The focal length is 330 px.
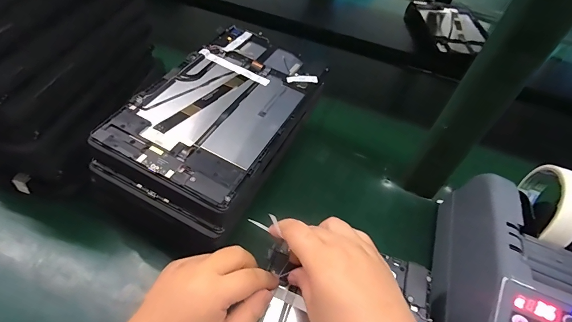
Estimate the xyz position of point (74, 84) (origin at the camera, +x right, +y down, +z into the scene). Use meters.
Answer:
(-0.232, -0.084, 0.363)

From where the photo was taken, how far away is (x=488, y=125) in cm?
35.7

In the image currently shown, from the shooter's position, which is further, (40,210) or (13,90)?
(40,210)

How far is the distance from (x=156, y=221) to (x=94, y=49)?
0.683 feet

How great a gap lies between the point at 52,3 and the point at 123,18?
0.336ft

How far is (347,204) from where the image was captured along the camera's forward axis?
0.42 meters

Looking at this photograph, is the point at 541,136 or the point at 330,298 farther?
the point at 541,136

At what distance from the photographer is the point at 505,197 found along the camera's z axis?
31.9 cm

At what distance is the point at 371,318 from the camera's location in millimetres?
217

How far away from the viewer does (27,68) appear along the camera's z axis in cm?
30.7

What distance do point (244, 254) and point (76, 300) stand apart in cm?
20.3

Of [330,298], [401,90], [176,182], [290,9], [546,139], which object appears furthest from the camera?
[290,9]

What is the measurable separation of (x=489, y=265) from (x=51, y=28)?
1.502 ft

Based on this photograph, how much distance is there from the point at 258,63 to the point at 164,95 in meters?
0.12

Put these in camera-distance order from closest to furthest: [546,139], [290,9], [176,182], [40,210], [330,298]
[330,298] → [176,182] → [40,210] → [546,139] → [290,9]

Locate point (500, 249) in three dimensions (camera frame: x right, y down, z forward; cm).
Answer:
(17.9, 7.3, 27.6)

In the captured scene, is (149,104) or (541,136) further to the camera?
(541,136)

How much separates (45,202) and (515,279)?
19.78 inches

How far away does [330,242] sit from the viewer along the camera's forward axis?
0.25 metres

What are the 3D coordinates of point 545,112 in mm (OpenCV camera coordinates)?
(540, -101, 689)

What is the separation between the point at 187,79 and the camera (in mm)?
373

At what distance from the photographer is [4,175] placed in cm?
40.9

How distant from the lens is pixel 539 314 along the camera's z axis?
24.6cm
